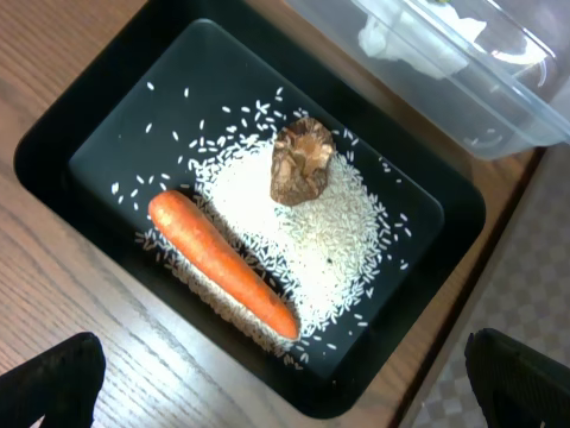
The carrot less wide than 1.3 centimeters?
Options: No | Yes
No
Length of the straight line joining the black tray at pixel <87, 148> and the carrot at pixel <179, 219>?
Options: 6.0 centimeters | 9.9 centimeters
9.9 centimeters
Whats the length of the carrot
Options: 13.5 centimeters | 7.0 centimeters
13.5 centimeters
